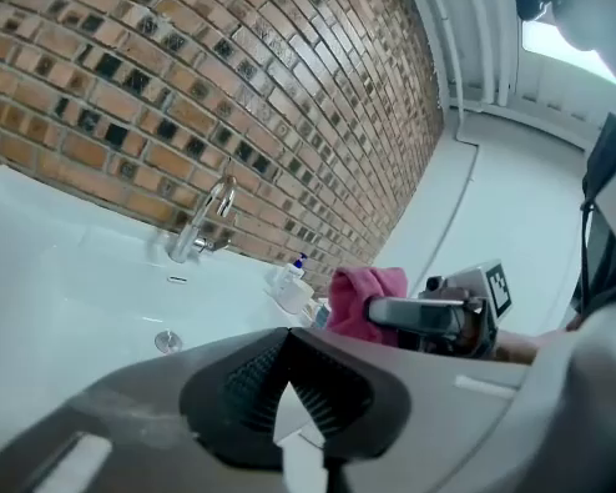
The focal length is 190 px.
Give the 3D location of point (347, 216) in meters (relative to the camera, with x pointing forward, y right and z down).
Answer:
(0.937, 0.199, -0.148)

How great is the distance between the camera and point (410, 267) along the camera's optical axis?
4.393 feet

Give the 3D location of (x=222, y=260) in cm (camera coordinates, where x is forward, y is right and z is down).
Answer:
(55.3, -26.7, 4.7)

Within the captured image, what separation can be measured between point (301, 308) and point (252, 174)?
450mm

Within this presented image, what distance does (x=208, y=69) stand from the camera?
288 millimetres

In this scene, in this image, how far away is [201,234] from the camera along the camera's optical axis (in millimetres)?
497

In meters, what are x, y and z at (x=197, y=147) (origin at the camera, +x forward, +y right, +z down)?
(0.374, -0.266, -0.242)

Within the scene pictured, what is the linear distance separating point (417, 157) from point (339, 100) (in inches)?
37.10

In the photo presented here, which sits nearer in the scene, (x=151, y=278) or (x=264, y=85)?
(x=151, y=278)

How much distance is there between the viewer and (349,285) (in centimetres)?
18.8

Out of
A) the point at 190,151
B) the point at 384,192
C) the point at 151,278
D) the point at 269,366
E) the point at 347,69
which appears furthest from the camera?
the point at 384,192

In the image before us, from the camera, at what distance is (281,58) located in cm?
37.1

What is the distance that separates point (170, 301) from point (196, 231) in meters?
0.18

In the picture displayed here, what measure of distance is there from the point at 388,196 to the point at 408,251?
19.14 inches

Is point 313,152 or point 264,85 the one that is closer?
point 264,85

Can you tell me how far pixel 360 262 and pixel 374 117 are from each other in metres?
0.92

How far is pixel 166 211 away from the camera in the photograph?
396 mm

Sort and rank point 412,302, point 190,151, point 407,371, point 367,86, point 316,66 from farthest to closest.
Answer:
point 367,86, point 316,66, point 190,151, point 412,302, point 407,371

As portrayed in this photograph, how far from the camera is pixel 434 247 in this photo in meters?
1.28

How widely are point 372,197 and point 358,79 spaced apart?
23.72 inches

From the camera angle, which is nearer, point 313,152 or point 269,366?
point 269,366

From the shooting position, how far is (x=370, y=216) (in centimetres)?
111.0

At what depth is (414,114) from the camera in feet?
3.10
